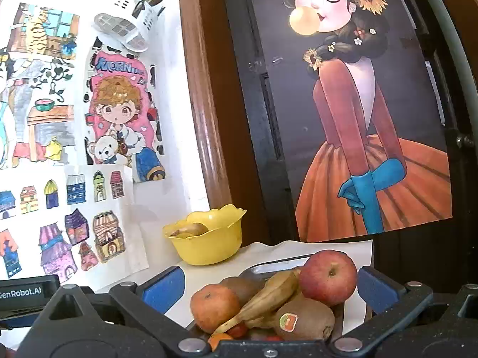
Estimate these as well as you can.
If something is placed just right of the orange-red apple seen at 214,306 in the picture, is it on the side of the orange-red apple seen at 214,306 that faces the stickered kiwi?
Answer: yes
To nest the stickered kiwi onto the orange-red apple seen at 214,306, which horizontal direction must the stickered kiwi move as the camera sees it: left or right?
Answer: left
